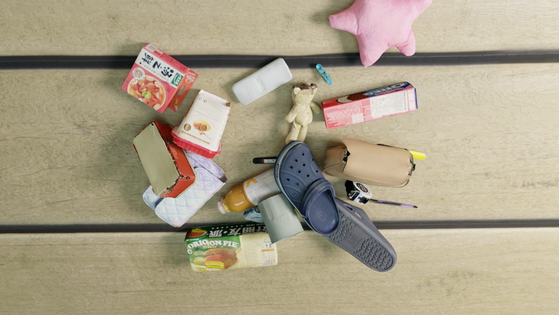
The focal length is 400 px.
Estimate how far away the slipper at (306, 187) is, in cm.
93.8
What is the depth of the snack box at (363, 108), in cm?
91.3
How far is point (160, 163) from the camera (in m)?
0.871
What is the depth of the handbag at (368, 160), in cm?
93.8
